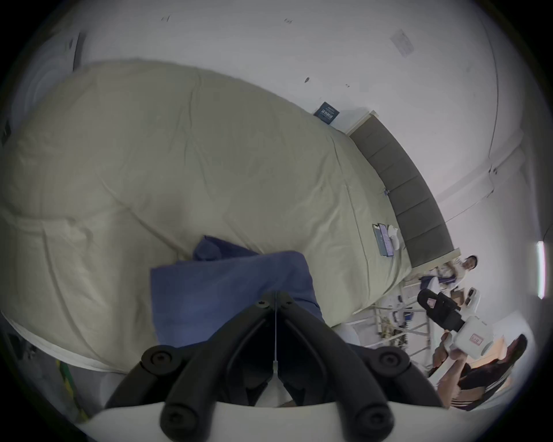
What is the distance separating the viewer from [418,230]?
704mm

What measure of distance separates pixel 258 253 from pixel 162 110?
37.3 cm

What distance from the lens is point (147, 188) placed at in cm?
19.3

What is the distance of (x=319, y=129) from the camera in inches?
28.67

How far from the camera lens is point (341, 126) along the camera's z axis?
1.169 metres

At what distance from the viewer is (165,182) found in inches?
8.44

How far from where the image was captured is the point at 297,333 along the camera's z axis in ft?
0.210

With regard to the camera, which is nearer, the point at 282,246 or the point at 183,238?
the point at 183,238

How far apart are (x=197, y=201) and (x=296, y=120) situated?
0.579 meters

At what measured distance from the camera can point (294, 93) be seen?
88.5 cm

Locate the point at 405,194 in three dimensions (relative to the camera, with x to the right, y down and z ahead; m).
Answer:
(0.781, -0.165, 0.788)

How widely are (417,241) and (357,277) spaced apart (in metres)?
0.605

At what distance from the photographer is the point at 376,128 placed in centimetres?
96.0

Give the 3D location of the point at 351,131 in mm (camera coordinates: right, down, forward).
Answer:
(637, -772, 1168)

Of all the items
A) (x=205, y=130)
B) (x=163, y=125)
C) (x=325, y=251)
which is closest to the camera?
(x=163, y=125)

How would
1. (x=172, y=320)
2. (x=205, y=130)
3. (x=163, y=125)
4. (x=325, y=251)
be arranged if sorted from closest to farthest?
(x=172, y=320), (x=163, y=125), (x=205, y=130), (x=325, y=251)

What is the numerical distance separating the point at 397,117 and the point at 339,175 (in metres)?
1.241

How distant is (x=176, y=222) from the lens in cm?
20.7

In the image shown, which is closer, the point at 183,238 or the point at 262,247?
the point at 183,238

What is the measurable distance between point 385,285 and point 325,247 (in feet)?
1.202

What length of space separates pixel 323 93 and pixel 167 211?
122.6cm

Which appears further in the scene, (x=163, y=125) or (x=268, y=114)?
(x=268, y=114)

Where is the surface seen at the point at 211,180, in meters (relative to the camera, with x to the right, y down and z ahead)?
(-0.115, -0.072, 0.269)
